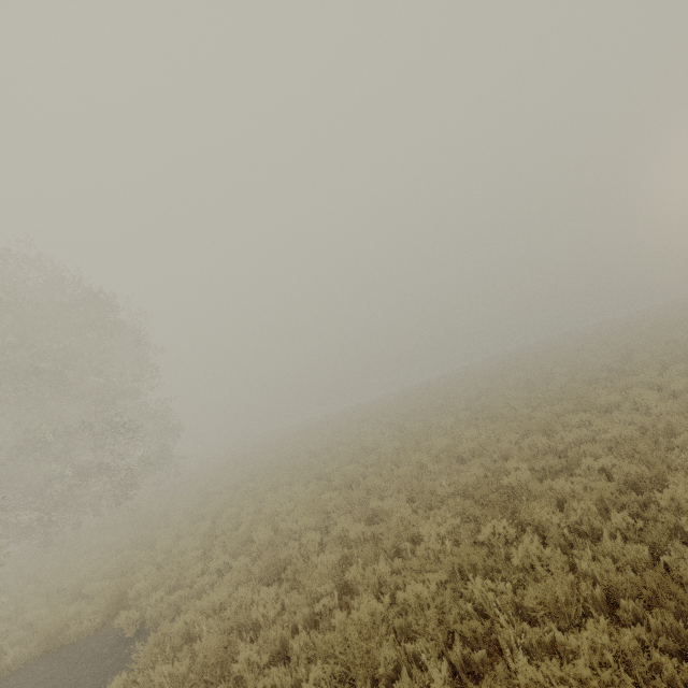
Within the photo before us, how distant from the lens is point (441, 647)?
4547 mm

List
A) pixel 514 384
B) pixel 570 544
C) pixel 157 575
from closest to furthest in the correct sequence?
pixel 570 544 < pixel 157 575 < pixel 514 384

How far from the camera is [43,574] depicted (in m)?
13.6

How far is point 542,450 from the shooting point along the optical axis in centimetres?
970

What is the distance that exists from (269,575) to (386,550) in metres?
2.91

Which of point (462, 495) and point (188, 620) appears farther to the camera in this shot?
point (462, 495)

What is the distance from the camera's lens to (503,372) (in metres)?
29.6

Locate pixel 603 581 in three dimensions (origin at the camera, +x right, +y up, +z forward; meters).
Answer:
(3.64, -3.32, 4.82)

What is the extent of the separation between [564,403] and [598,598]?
948 centimetres

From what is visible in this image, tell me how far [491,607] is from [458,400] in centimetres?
1886

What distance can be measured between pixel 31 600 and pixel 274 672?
428 inches

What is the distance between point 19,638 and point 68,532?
49.9ft

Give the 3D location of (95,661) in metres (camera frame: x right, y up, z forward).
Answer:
(-5.37, -6.86, 7.43)

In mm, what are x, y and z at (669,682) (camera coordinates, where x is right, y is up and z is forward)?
(3126, -3250, 3307)

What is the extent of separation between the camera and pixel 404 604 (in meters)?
5.73

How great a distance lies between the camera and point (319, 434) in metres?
29.1

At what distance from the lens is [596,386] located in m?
14.5

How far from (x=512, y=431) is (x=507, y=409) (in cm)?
374

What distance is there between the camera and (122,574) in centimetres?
1122

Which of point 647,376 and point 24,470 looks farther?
point 24,470

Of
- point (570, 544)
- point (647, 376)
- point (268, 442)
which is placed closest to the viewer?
point (570, 544)

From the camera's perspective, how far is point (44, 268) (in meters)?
20.1

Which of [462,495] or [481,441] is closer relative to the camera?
[462,495]
